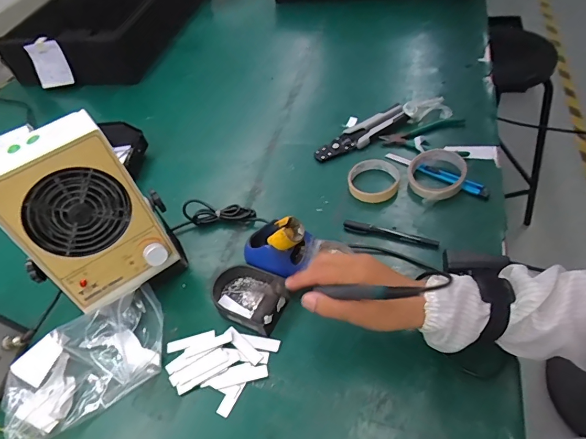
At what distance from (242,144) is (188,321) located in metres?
0.337

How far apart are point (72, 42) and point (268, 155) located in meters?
0.550

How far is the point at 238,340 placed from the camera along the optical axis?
521mm

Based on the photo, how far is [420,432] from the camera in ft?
1.394

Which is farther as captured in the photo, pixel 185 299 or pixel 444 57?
pixel 444 57

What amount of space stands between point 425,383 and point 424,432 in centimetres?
5.2

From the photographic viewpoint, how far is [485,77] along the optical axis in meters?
0.812

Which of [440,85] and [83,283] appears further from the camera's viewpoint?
[440,85]

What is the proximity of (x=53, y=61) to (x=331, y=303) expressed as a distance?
91.2cm

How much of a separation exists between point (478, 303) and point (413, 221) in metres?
0.214

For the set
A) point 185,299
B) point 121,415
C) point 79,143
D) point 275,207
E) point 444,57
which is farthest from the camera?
point 444,57

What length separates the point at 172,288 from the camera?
1.948ft

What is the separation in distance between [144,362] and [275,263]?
0.207 m

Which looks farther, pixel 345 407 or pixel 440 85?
pixel 440 85

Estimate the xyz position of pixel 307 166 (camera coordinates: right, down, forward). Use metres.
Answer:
(0.026, -0.092, 0.709)

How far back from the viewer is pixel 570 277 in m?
0.415

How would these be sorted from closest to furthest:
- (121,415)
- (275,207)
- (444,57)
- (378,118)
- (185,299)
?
(121,415) < (185,299) < (275,207) < (378,118) < (444,57)

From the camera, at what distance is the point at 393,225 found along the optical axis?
1.983 ft

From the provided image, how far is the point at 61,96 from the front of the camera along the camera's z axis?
1011 millimetres

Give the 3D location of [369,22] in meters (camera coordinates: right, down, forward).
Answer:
(0.224, -0.575, 1.187)

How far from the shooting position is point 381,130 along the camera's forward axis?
728mm

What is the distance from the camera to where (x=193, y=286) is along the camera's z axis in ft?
1.948

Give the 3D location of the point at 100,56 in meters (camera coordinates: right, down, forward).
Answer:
(-0.436, -0.369, 0.923)
